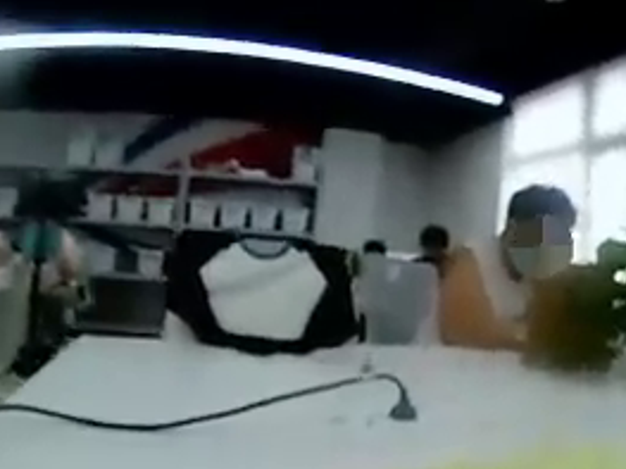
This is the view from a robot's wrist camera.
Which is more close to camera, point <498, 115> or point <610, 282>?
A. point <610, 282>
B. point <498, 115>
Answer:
A
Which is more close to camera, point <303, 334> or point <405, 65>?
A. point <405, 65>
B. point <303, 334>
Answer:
B
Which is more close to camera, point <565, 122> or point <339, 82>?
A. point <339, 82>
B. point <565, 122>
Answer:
B
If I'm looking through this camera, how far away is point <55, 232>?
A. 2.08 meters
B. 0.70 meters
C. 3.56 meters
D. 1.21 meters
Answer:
C
